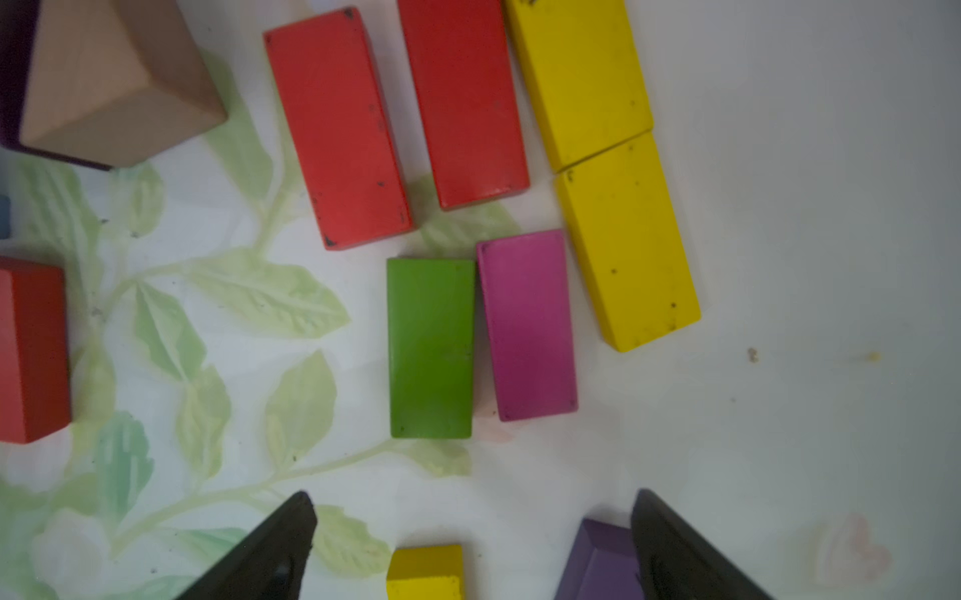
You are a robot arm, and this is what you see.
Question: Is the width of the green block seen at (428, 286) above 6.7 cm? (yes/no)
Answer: no

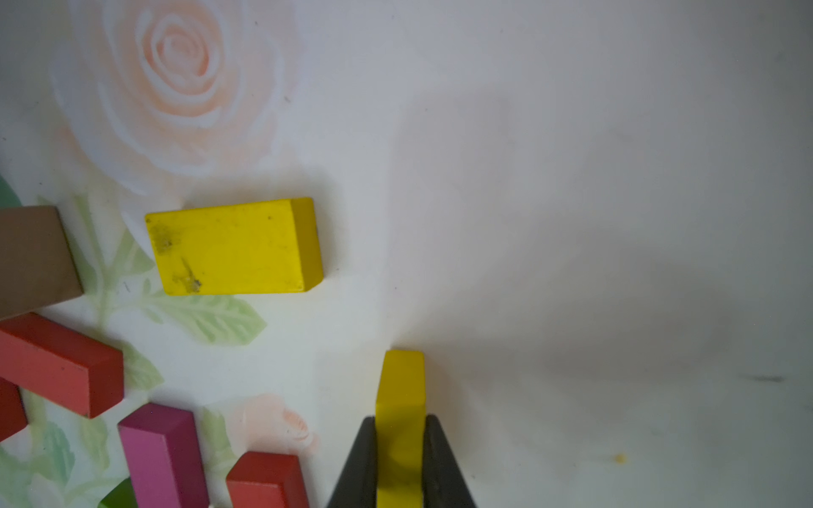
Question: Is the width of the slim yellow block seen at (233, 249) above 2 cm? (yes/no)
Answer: yes

